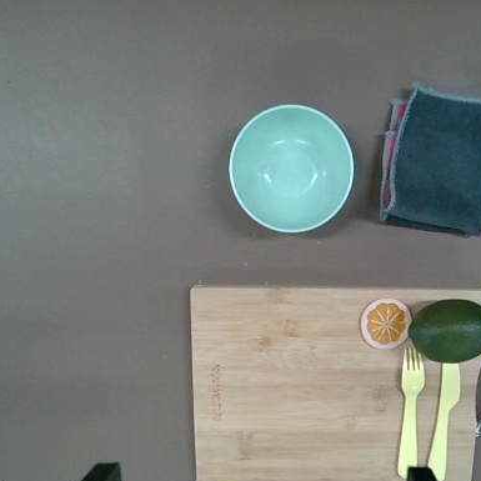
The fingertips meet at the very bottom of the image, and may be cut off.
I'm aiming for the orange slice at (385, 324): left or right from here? right
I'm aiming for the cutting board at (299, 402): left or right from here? right
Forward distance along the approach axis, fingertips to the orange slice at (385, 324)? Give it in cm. 37.3 cm
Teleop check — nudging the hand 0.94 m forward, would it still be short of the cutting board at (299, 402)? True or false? false
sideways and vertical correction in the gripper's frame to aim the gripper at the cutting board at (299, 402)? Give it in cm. 1.3 cm right, 10.1 cm down
